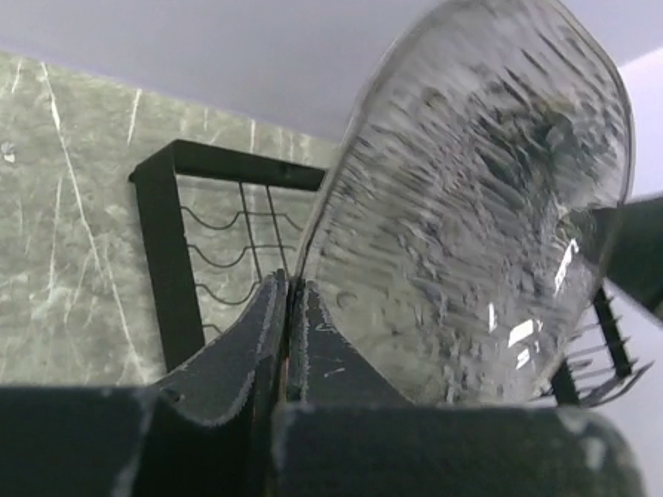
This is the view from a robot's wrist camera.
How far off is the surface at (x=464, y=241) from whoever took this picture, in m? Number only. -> 0.192
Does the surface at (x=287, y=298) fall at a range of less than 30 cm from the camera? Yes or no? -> Yes.
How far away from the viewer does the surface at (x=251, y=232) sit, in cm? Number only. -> 56.7
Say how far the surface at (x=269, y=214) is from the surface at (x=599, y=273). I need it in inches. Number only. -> 15.8
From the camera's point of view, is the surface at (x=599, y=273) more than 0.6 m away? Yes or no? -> No.
